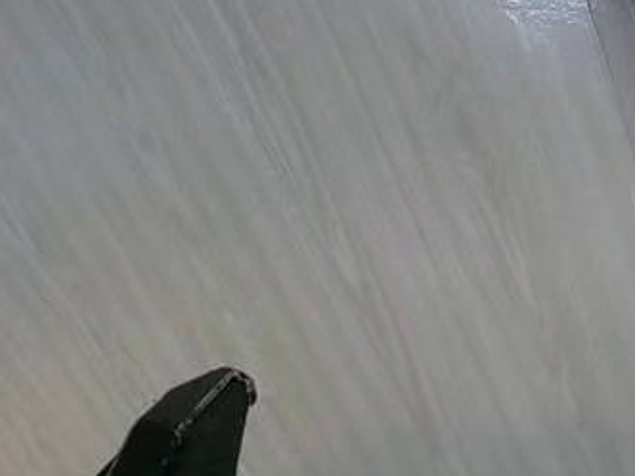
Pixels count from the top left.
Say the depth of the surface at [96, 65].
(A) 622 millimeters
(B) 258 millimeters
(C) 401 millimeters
A
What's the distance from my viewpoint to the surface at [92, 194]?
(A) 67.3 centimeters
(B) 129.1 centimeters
A
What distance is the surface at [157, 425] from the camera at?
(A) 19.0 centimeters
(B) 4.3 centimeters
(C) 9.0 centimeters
C
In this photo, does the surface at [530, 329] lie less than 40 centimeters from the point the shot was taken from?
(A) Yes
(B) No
B
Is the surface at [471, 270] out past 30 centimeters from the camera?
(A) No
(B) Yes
B
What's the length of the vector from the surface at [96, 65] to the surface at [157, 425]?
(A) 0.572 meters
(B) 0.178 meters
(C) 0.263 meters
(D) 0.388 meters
A
